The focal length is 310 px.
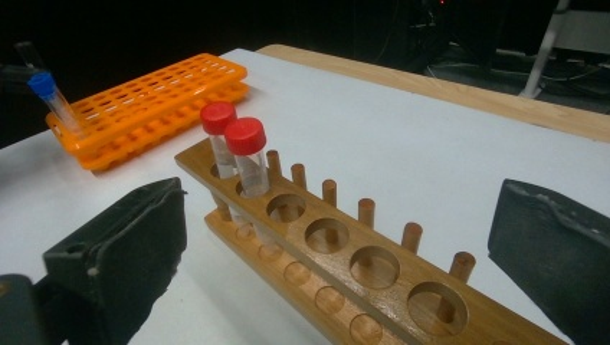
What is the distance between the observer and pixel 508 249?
0.261 feet

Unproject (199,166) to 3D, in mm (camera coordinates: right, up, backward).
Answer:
(-74, 4, -219)

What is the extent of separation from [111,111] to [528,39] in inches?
84.29

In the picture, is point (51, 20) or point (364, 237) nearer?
point (364, 237)

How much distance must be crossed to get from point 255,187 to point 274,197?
0.49 inches

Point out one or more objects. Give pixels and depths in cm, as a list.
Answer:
- wooden rack (389,249): 15.0 cm

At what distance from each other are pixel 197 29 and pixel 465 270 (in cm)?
129.5

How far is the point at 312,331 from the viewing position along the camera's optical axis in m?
0.21

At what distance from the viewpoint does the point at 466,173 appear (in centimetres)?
30.2

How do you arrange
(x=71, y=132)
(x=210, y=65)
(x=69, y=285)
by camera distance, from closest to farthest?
(x=69, y=285) → (x=71, y=132) → (x=210, y=65)

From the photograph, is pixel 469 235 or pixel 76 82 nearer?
pixel 469 235

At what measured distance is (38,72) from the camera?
33.6 cm

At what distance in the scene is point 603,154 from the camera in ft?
0.99

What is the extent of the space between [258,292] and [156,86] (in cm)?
33.5

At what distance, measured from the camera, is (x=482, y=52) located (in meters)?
1.56

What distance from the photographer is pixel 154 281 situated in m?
0.07

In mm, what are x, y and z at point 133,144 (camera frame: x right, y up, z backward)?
(-206, 33, -375)

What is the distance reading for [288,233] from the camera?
0.539 feet
